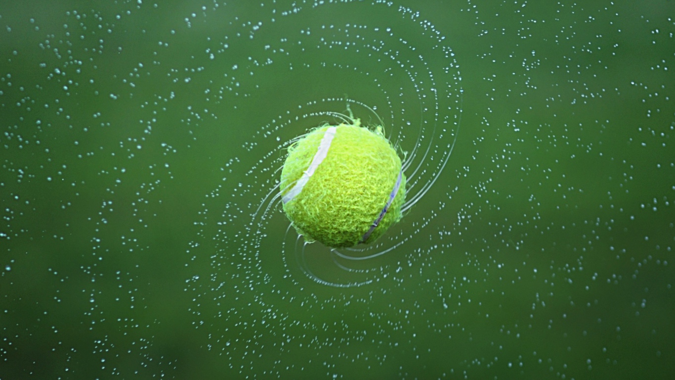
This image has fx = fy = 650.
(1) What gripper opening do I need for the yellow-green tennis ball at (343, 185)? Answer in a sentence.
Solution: It measures about 6.6 centimetres.
